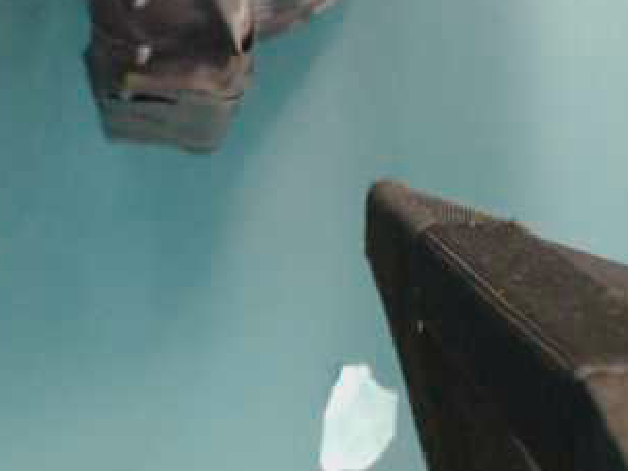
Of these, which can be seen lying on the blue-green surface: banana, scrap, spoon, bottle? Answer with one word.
Scrap
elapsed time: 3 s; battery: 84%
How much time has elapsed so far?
The elapsed time is 3 s.
Guess how far the pale scrap seen at [356, 418] is from the lens.
220 mm.
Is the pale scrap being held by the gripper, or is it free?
It's free, not held
Which lies at a shorter distance from the camera: the spot at [135, 186] or the spot at [542, 302]?
The spot at [542, 302].
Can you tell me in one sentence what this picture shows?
A blurry view of a blue-green surface with a small pale scrap on it, a large dark brown angular object at the right and a worn greyish-brown object at the top left.
